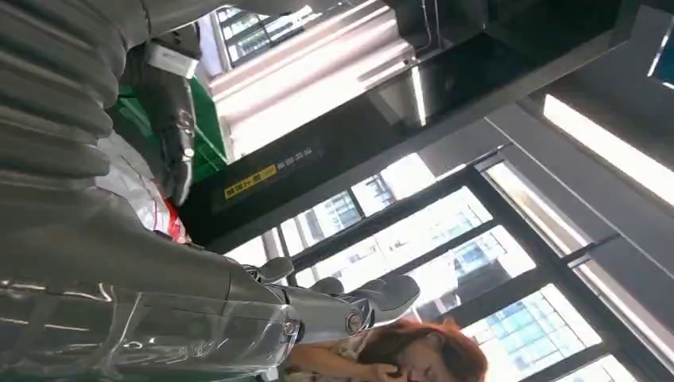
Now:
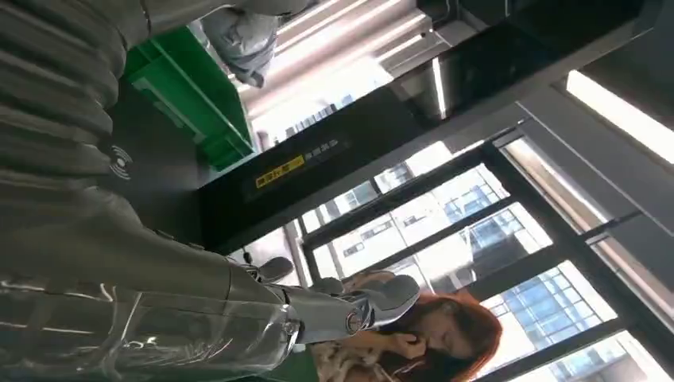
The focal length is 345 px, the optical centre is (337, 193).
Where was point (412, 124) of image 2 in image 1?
[391, 131]
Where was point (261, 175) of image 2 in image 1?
[231, 185]
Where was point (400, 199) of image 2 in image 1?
[385, 222]
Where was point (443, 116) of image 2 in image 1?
[423, 123]
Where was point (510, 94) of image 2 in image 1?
[491, 102]
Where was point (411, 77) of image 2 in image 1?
[389, 86]
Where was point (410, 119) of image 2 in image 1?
[389, 127]
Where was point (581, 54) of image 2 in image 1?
[560, 63]
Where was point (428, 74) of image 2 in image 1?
[408, 83]
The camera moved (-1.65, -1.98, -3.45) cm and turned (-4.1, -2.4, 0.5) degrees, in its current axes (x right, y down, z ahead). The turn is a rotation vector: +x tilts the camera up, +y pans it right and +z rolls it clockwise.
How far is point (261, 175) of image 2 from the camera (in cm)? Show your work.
In image 1: (231, 185)
Lens distortion: small
Corrected for the turn = (231, 185) rotated by (4.1, 2.4, -0.5) degrees = (246, 161)
Shift in x = 246 - 261 = -15 px
Pixels from centre = 246 - 337 = -91 px
Depth = (focal length × move right - pixels from centre × move ahead) / shift = (345 × (-1.65) - (-91) × (-3.45)) / (-15) = (-569.25 - 313.95) / (-15) = -883.2 / (-15) = 58.9 cm
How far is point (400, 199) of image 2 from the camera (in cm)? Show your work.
In image 1: (385, 222)
Lens distortion: small
Corrected for the turn = (385, 222) rotated by (4.1, 2.4, -0.5) degrees = (400, 197)
Shift in y = 197 - 199 = -2 px, too small to triangulate
Depth by eye ≈ 344.3 cm
